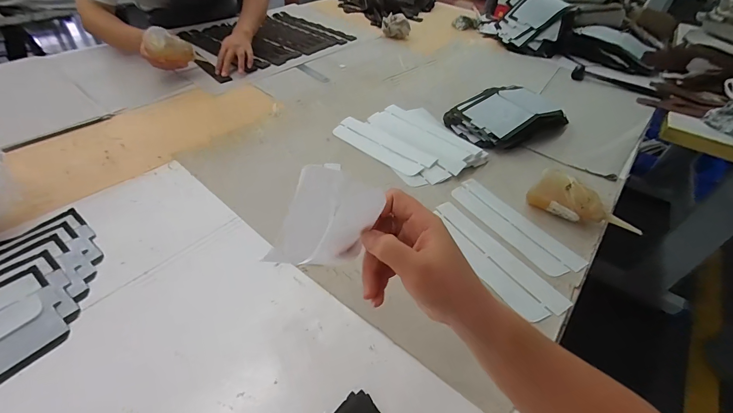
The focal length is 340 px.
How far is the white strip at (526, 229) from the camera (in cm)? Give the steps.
Opposite edges: (457, 187), (574, 271)
Real size: about 23.5 cm
Apparent size = sqrt((574 - 457)^2 + (271 - 187)^2) = 144 px
Depth = focal length * real size / apparent size = 340 * 23.5 / 144 = 55.5 cm
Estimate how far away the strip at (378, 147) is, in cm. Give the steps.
Opposite edges: (340, 123), (428, 168)
Real size: about 20.2 cm
Apparent size = sqrt((428 - 340)^2 + (168 - 123)^2) = 99 px
Depth = focal length * real size / apparent size = 340 * 20.2 / 99 = 69.4 cm
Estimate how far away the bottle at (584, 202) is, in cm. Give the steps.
Opposite edges: (529, 188), (642, 234)
Real size: about 19.5 cm
Apparent size = sqrt((642 - 529)^2 + (234 - 188)^2) = 122 px
Depth = focal length * real size / apparent size = 340 * 19.5 / 122 = 54.3 cm
